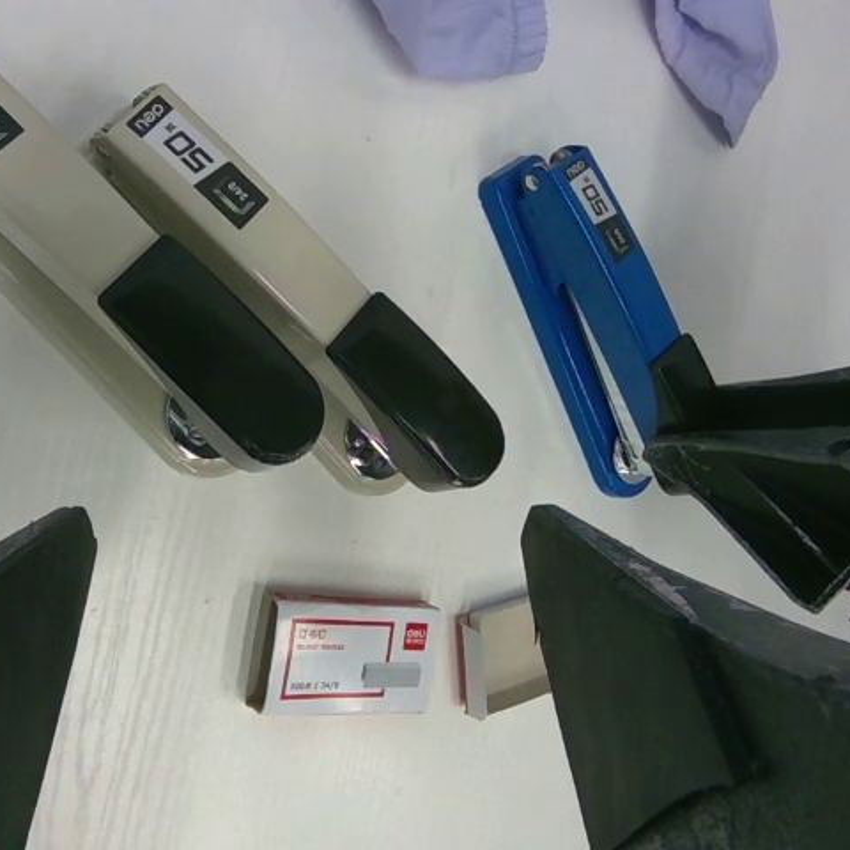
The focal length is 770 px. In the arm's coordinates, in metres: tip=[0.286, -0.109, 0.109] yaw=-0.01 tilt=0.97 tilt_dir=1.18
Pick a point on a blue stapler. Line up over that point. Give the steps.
Blue stapler: at (572, 252)
Going straight down, the gripper lands at: (156, 486)
Offset right in the picture: about 0.146 m
Offset up in the picture: about 0.080 m
Picture right, in the arm's axes = (cos(yaw), sin(yaw)) = (cos(-0.01), sin(-0.01)) = (1.000, -0.010)
Picture up, in the arm's axes = (-sin(yaw), cos(yaw)) = (0.010, 1.000)
Move = offset right * picture right + offset up * picture up = 0.146 * (1.000, -0.010) + 0.080 * (0.010, 1.000) = (0.147, 0.079) m
Goal = tip + move = (0.286, -0.109) + (0.147, 0.079) = (0.433, -0.030) m
Distance to move = sqrt(0.147^2 + 0.079^2) = 0.167 m
Lined up before the move (within 0.02 m)? 0.167 >= 0.02, so no
